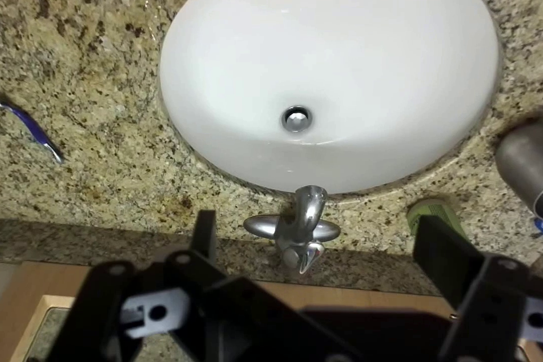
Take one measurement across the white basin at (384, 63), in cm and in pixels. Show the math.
True size ≈ 42.2 cm
Opposite edges: (162, 96), (490, 96)
Size in pixels = 490 - 162 = 328 px
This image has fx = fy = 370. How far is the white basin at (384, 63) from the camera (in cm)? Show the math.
Distance from the camera = focal length × true size / size in pixels = 370 × 42.2 / 328 = 47.6 cm
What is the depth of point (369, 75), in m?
0.46
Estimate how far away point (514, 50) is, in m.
0.43
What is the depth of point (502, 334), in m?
0.08
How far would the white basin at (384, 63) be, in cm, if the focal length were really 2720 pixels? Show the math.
Distance from the camera = focal length × true size / size in pixels = 2720 × 42.2 / 328 = 350.0 cm
